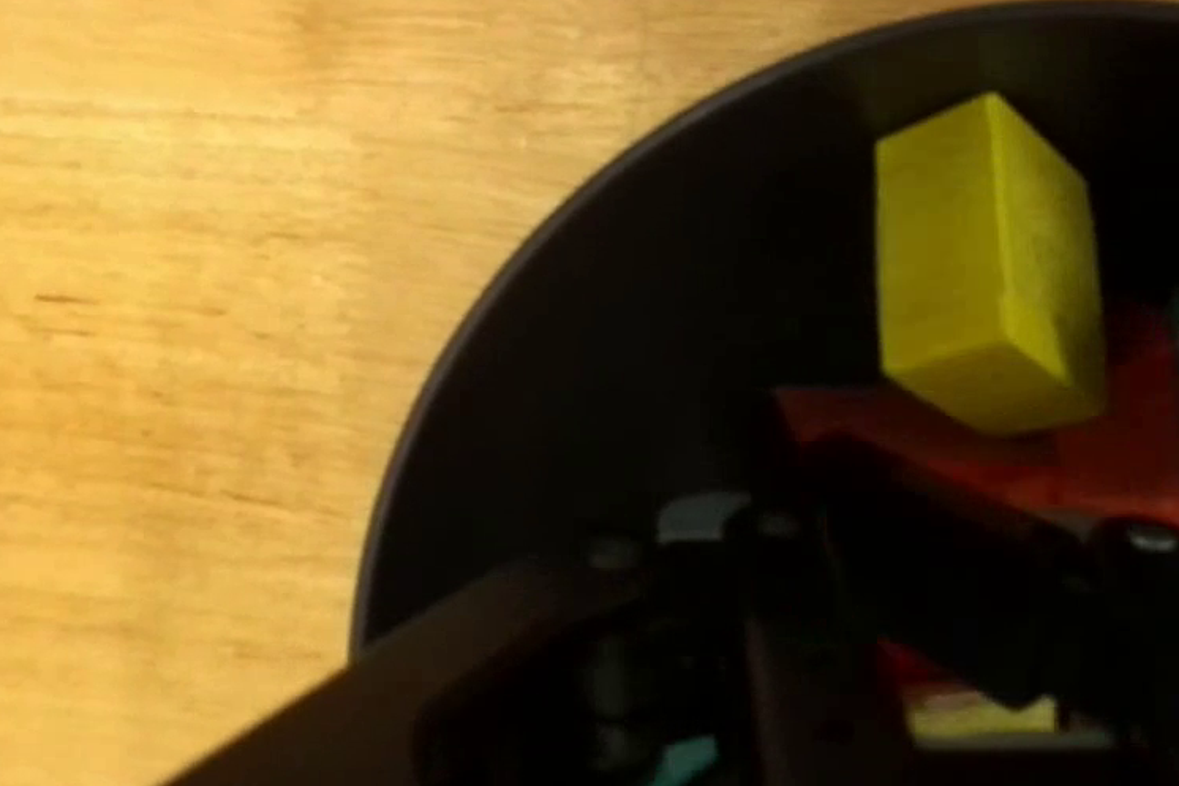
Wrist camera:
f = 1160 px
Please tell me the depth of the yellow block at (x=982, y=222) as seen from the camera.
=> 139 millimeters
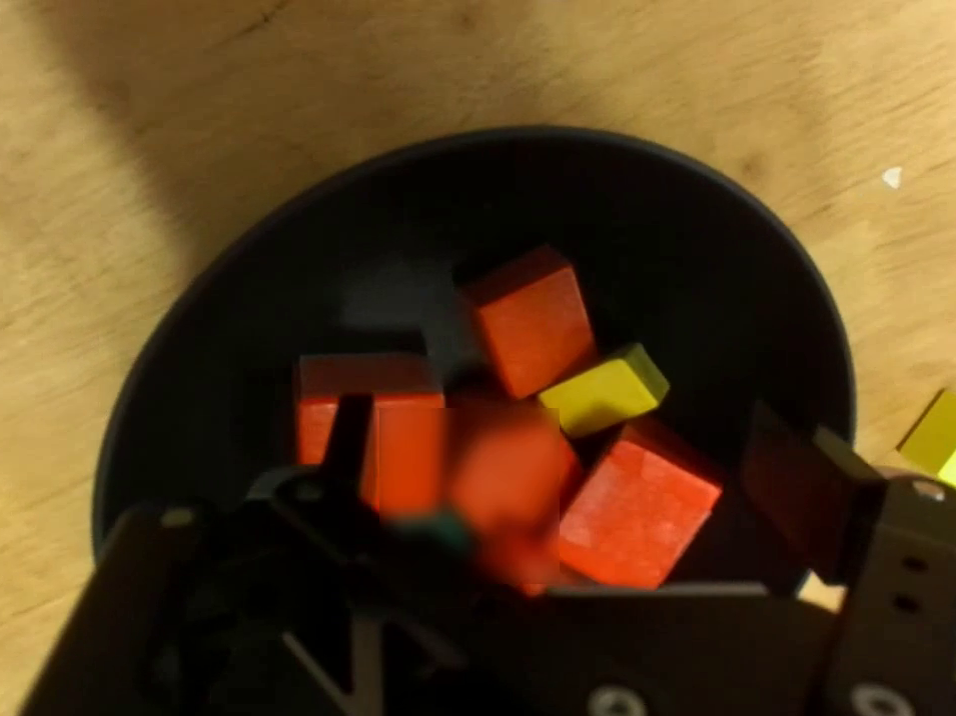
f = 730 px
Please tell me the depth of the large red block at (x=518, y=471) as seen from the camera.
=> 199 millimeters
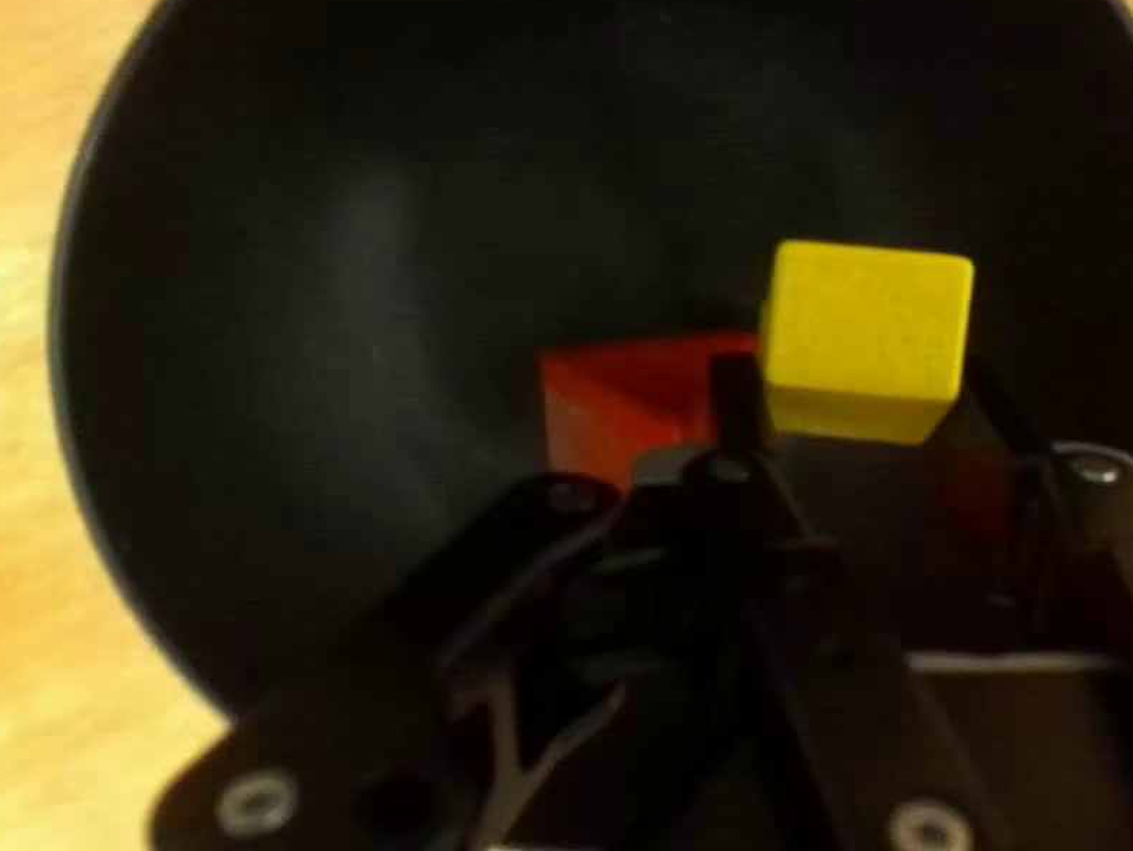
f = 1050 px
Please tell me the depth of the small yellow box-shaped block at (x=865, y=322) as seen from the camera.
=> 156 millimeters
